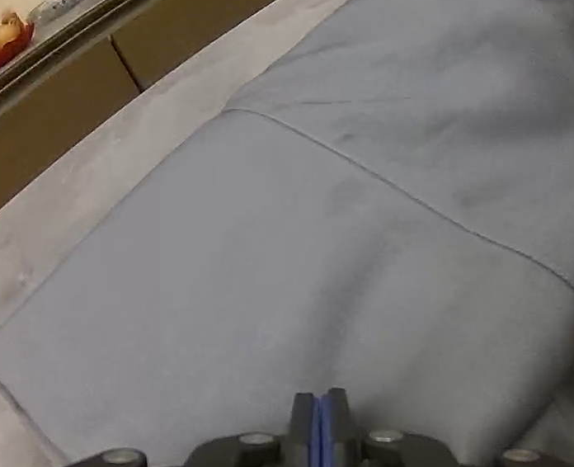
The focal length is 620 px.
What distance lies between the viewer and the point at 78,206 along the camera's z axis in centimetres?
45.6

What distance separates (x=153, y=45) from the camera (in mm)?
1471

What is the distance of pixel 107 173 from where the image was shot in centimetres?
48.1

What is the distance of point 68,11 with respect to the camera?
145.5 cm
